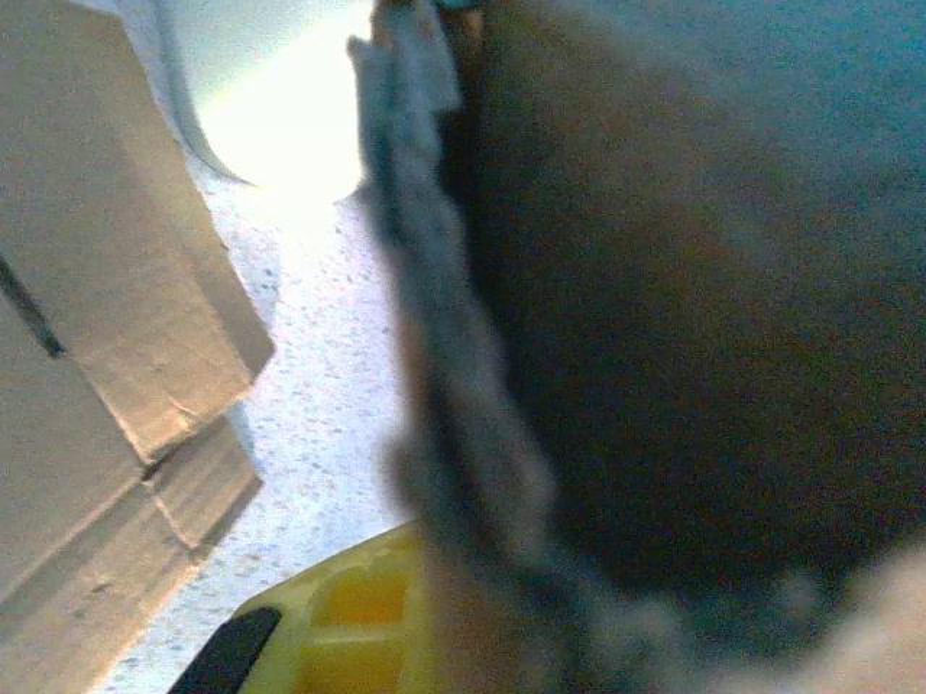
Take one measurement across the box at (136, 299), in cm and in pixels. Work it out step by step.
Physical span ≈ 22.7 cm
Opposite edges: (136, 57), (136, 633)
Span in pixels = 633 - 57 = 576 px
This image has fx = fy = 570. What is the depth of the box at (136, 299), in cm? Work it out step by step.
Depth = focal length · physical span / span in pixels = 570 · 22.7 / 576 = 22.5 cm
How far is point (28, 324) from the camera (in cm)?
18.0
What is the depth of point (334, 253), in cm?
35.5
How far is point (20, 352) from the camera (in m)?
0.177
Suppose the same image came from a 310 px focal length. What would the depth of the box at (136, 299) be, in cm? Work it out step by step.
Depth = focal length · physical span / span in pixels = 310 · 22.7 / 576 = 12.2 cm
